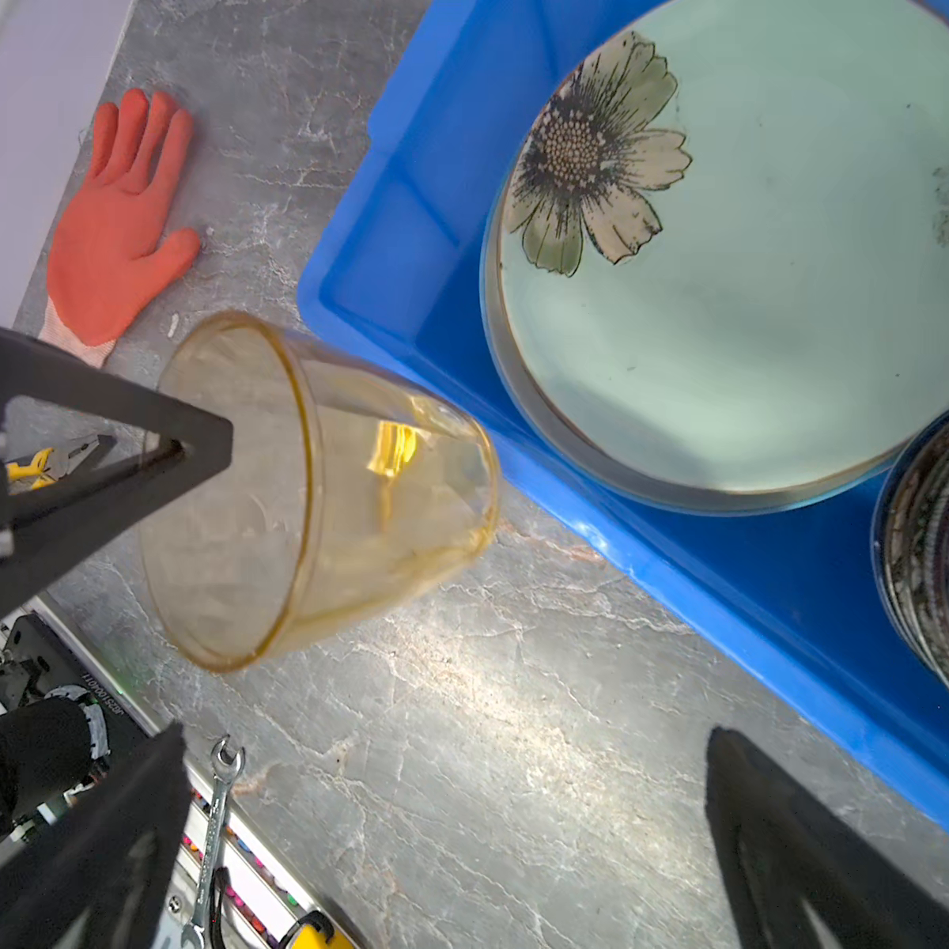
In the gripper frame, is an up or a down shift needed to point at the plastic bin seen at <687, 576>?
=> Down
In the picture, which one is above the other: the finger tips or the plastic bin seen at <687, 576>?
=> The plastic bin seen at <687, 576>
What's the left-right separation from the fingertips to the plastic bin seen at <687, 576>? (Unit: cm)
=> Right 8.1 centimetres
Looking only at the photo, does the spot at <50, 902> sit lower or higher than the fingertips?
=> Lower
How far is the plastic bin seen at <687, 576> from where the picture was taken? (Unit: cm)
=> ~17.6 centimetres
